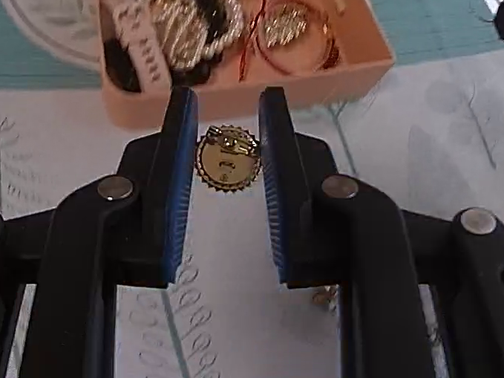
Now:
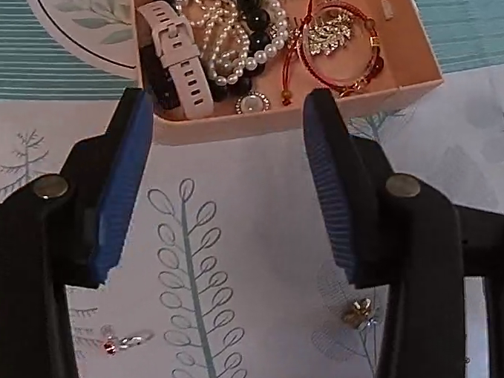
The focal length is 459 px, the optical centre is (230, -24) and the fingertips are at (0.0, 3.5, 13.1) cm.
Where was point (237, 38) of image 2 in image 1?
[196, 31]
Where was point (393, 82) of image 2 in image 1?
[347, 66]
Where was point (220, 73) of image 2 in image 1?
[178, 61]
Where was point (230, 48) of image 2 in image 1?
[188, 40]
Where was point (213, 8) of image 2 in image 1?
[173, 6]
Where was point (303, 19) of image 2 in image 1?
[258, 13]
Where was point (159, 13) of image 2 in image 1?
[123, 11]
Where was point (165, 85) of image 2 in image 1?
[129, 74]
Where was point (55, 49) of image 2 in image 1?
[27, 44]
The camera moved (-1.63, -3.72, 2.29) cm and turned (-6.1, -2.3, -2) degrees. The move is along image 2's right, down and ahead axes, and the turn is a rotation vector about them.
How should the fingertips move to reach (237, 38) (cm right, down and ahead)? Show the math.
Match in image 1: (196, 31)
Lens distortion: small
With the camera's turn undone = (196, 31) rotated by (6.1, 2.3, 2) degrees = (214, -19)
Disparity in y = -19 - 38 = -57 px
Pixels from centre = -19 - (-24) = 5 px
Depth = (focal length × move down - pixels from centre × move ahead) / disparity = (459 × (-3.72) - 5 × 2.29) / (-57) = (-1707.48 - 11.45) / (-57) = -1718.93 / (-57) = 30.2 cm
Right of the camera = (x - centre x) × depth / focal length = (237 - 230) × 30.2 / 459 = 0.5 cm
Down from the camera = (y - centre y) × depth / focal length = (38 - (-24)) × 30.2 / 459 = 4.1 cm
From the fingertips = (right, down, depth) - fingertips = (0.5, 4.1, 30.2) - (0.0, 3.5, 13.1) = (0.5, 0.6, 17.1) cm
Would the fingertips close on that exact spot? no
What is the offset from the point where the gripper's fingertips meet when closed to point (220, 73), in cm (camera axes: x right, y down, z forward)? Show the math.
Match in image 1: (178, 61)
Lens distortion: small
With the camera's turn undone = (178, 61) rotated by (6.1, 2.3, 2) degrees = (195, 10)
Disparity in y = 10 - 73 = -63 px
Pixels from centre = 10 - (-24) = 34 px
Depth = (focal length × move down - pixels from centre × move ahead) / disparity = (459 × (-3.72) - 34 × 2.29) / (-63) = (-1707.48 - 77.86) / (-63) = -1785.34 / (-63) = 28.3 cm
Right of the camera = (x - centre x) × depth / focal length = (220 - 230) × 28.3 / 459 = -0.6 cm
Down from the camera = (y - centre y) × depth / focal length = (73 - (-24)) × 28.3 / 459 = 6.0 cm
From the fingertips = (right, down, depth) - fingertips = (-0.6, 6.0, 28.3) - (0.0, 3.5, 13.1) = (-0.6, 2.5, 15.2) cm
Would the fingertips close on that exact spot? no
